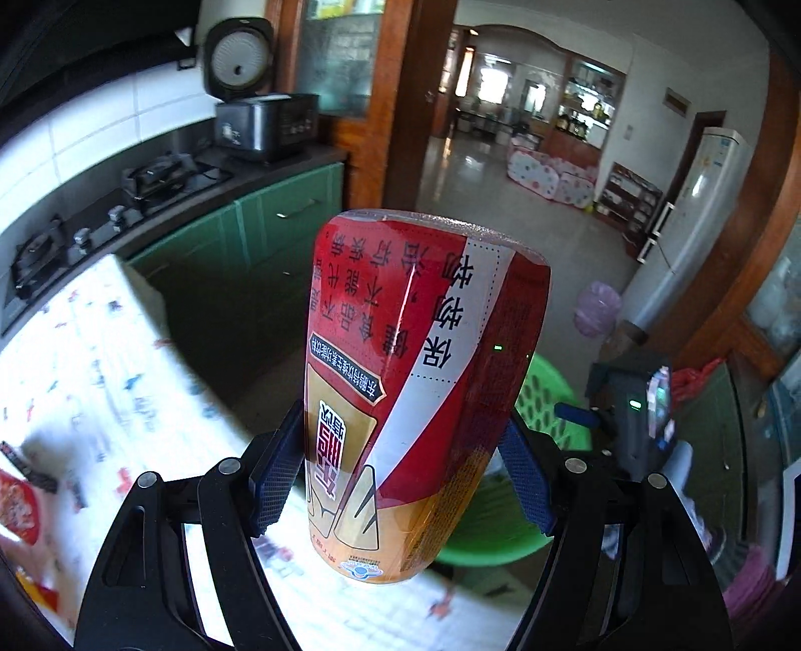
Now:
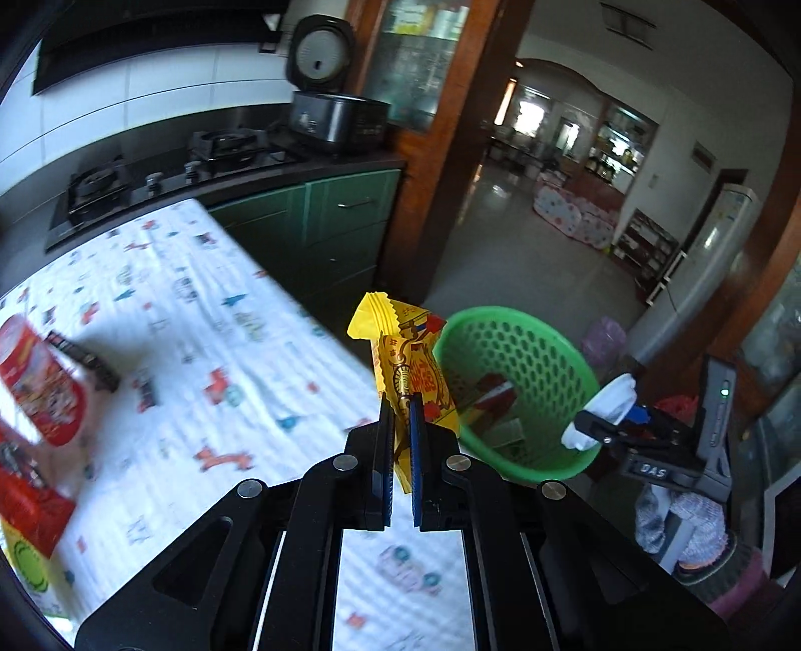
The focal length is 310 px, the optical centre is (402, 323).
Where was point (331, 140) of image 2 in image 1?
[258, 149]
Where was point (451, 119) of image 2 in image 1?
[388, 98]
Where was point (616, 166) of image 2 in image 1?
[588, 121]
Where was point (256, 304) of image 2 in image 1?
[152, 385]
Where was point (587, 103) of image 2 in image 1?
[549, 62]
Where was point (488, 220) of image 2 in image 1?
[466, 192]
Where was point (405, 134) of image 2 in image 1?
[344, 124]
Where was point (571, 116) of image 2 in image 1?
[535, 77]
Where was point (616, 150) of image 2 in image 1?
[586, 106]
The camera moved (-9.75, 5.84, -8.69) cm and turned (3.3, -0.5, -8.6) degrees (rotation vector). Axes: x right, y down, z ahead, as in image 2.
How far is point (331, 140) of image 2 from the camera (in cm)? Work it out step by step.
In image 1: (258, 149)
Lens distortion: too large to triangulate
Depth by eye ≈ 78.5 cm
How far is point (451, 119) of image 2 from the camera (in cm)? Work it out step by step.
In image 1: (388, 98)
Lens distortion: too large to triangulate
Depth by eye ≈ 83.8 cm
